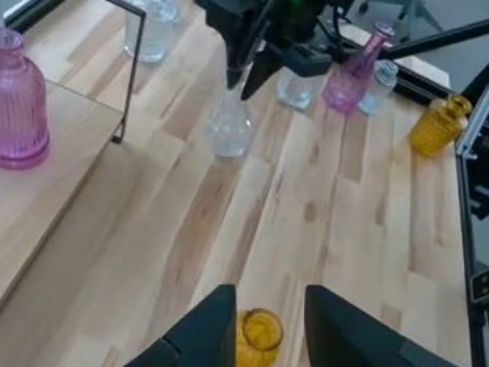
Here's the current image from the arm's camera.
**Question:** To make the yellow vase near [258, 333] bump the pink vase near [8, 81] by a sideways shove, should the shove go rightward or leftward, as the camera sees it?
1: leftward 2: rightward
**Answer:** 1

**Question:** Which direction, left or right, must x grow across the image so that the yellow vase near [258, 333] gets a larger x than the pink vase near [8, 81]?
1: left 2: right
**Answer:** 2

